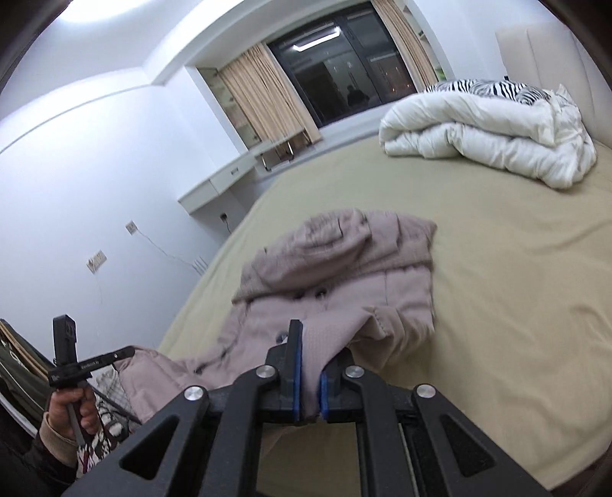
In this image, the depth of the white desk at pixel (217, 183) is roughly 191cm.
The 3D distance between the jacket at pixel (344, 267) and the white desk at pixel (217, 183) comes to 184cm.
The actual distance between point (349, 163) and point (466, 220) is close to 91cm.
From the viewpoint of this photo, point (364, 82) is 238cm away.
